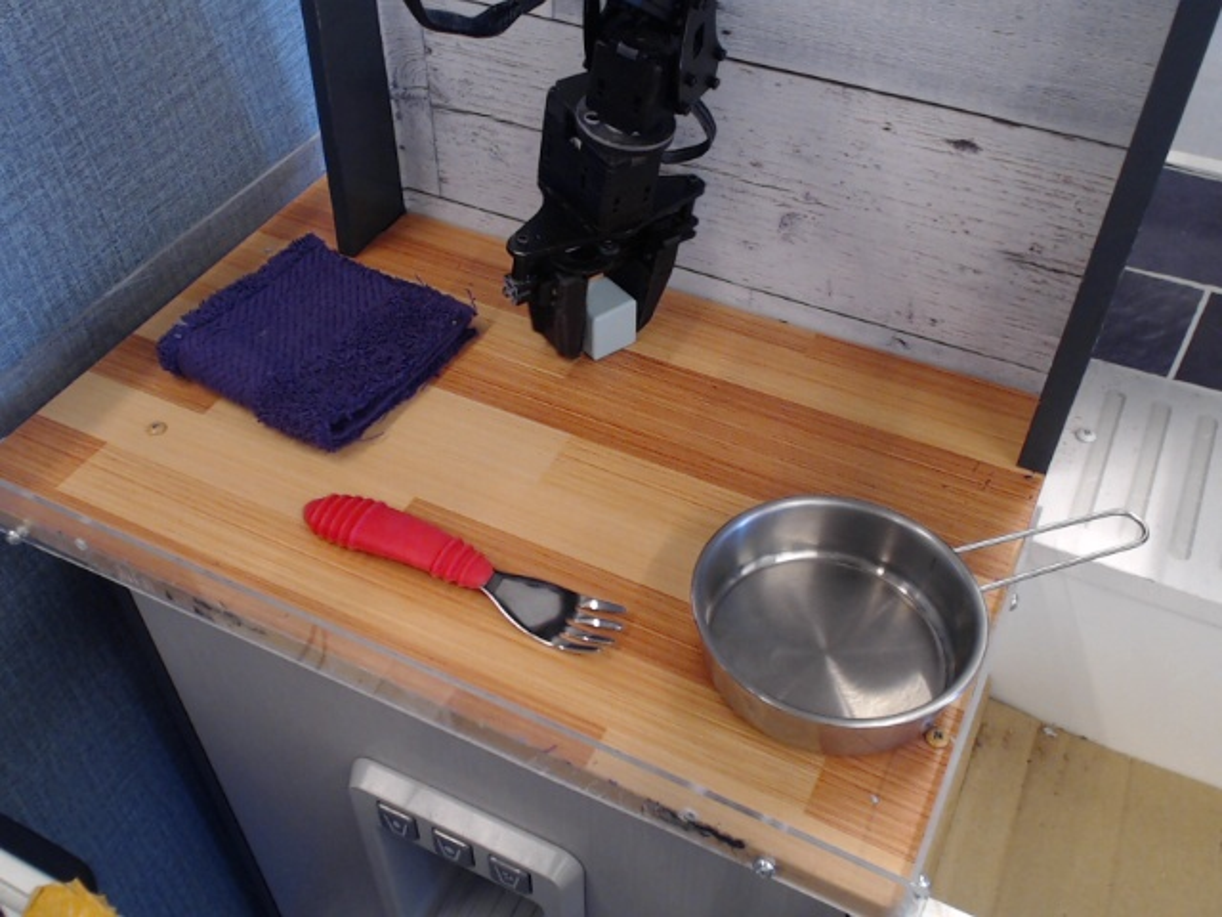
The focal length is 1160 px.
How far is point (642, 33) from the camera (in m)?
0.435
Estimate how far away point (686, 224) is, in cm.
52.5
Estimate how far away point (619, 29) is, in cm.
43.5
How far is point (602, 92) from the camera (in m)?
0.442
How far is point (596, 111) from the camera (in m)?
0.449
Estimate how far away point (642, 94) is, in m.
0.435
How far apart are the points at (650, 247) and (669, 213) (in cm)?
1.7
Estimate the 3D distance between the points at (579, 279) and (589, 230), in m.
0.021
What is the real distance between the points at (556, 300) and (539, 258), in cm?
1.9
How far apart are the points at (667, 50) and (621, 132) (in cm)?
3.6
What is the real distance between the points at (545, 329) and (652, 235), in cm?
6.3
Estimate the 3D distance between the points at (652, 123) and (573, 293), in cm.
8.0
